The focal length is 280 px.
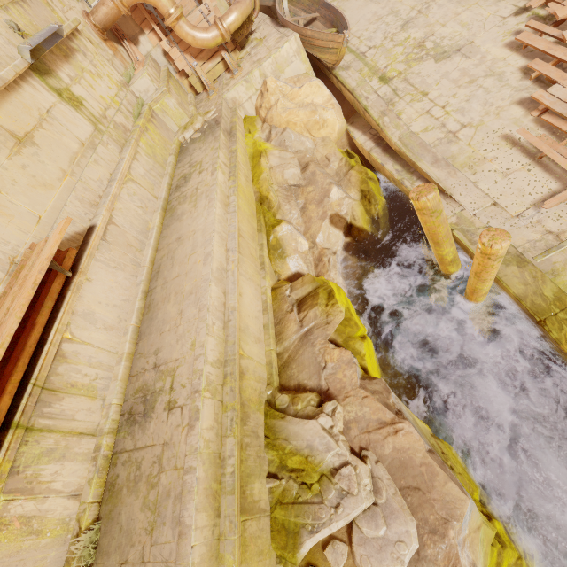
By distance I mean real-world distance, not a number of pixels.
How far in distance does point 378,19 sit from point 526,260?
8948 millimetres

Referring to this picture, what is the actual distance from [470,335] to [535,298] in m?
1.39

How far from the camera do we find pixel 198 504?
3.00 m

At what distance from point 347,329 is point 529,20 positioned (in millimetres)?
8388

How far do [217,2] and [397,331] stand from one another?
11.5 metres

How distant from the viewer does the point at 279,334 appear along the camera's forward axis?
5.40 meters

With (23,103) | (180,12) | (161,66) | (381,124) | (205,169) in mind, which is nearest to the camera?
(23,103)

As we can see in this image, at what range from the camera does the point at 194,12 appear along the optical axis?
885 centimetres

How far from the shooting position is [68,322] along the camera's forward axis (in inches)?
165

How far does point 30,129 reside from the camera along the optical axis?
199 inches

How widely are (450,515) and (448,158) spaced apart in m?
6.47

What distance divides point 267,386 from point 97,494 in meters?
2.56

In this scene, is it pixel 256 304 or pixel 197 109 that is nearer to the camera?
pixel 256 304

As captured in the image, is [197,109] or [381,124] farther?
[197,109]

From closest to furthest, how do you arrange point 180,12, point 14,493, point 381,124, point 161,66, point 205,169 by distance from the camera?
point 14,493
point 205,169
point 381,124
point 180,12
point 161,66

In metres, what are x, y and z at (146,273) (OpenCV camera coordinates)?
(-2.72, -0.20, 5.63)

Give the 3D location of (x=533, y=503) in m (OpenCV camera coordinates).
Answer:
(3.80, 3.35, 4.31)

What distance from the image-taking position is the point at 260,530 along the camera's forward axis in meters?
3.44

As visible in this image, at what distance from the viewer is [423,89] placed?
722 centimetres

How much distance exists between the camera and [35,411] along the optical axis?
11.5ft

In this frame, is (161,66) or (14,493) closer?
(14,493)

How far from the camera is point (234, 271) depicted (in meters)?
5.18

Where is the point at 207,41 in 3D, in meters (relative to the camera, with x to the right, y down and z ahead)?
(-2.39, -7.65, 8.95)
